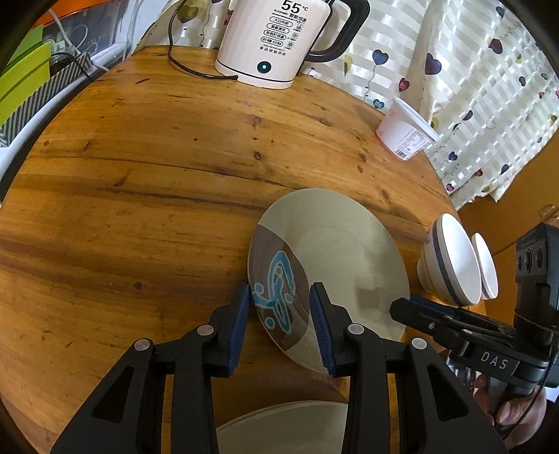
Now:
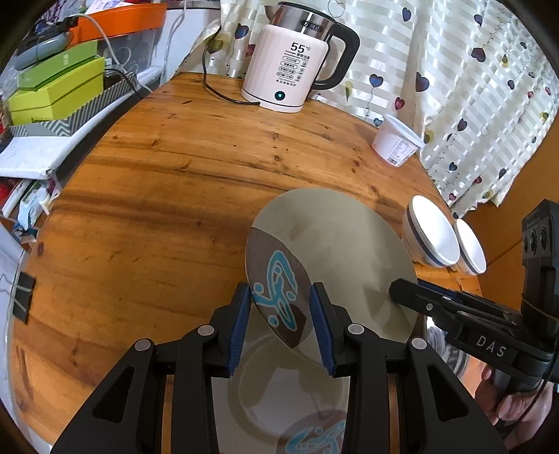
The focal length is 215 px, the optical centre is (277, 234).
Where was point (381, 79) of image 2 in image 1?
[386, 56]
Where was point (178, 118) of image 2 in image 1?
[125, 104]
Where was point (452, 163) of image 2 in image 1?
[453, 153]
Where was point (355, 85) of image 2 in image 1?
[355, 61]
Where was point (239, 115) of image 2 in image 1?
[209, 93]
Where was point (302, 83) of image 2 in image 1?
[294, 52]
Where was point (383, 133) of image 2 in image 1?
[393, 120]
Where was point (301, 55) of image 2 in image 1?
[295, 16]
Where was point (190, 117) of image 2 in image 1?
[142, 100]
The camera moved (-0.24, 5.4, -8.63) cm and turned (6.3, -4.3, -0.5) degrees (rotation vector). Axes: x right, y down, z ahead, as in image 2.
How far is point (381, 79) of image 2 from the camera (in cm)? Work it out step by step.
In image 1: (386, 56)
Lens distortion: too large to triangulate
Estimated depth ≈ 46.8 cm
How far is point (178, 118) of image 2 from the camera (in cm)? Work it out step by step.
In image 1: (125, 104)
Lens distortion: too large to triangulate
Estimated depth ≈ 28.2 cm
